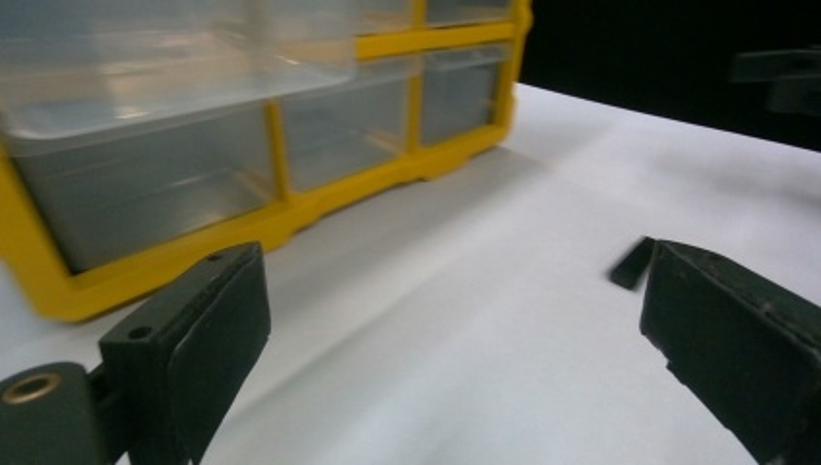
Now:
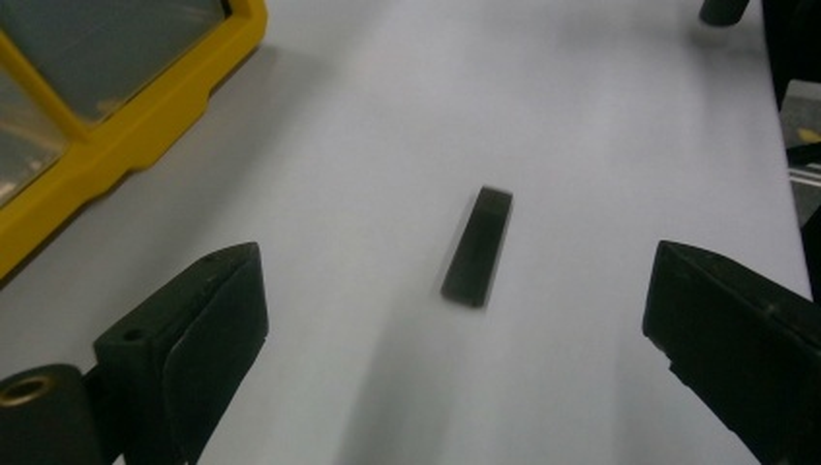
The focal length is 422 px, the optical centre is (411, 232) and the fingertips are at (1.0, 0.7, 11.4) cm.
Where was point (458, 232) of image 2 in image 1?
[624, 254]
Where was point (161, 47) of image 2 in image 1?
[455, 126]
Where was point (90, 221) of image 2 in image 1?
[392, 195]
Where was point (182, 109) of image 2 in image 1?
[455, 159]
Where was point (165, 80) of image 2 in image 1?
[452, 142]
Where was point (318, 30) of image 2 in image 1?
[536, 147]
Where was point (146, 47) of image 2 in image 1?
[450, 123]
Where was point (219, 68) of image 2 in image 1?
[477, 146]
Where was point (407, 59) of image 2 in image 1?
[597, 172]
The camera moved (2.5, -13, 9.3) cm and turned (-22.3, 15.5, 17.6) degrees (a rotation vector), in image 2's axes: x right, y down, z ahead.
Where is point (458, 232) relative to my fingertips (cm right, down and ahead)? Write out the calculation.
In image 1: (624, 254)
Lens distortion: small
Corrected for the turn = (624, 254) rotated by (22.3, -15.5, -17.6) degrees = (478, 42)
Shift in y = 42 - 232 = -190 px
Pixels from centre = 42 - 232 = -190 px
Depth = (focal length * move down - pixels from centre * move ahead) / shift = (422 * (-13) - (-190) * 9.3) / (-190) = (-5486 - (-1767)) / (-190) = -3719 / (-190) = 19.6 cm
Right of the camera = (x - centre x) * depth / focal length = (458 - 411) * 19.6 / 422 = 2.2 cm
Down from the camera = (y - centre y) * depth / focal length = (232 - 232) * 19.6 / 422 = 0.0 cm
Offset = (right, down, depth) - fingertips = (2.2, 0.0, 19.6) - (1.0, 0.7, 11.4) = (1.2, -0.7, 8.2) cm
Between the fingers? no
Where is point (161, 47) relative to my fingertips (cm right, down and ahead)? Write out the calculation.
In image 1: (455, 126)
Lens distortion: small
Corrected for the turn = (455, 126) rotated by (22.3, -15.5, -17.6) degrees = (265, -73)
Shift in y = -73 - 47 = -120 px
Pixels from centre = -73 - 232 = -305 px
Depth = (focal length * move down - pixels from centre * move ahead) / shift = (422 * (-13) - (-305) * 9.3) / (-120) = (-5486 - (-2836.5)) / (-120) = -2649.5 / (-120) = 22.1 cm
Right of the camera: about -13.2 cm
Down from the camera: about -9.8 cm
Offset = (right, down, depth) - fingertips = (-13.2, -9.8, 22.1) - (1.0, 0.7, 11.4) = (-14.2, -10.5, 10.7) cm
Between the fingers? no
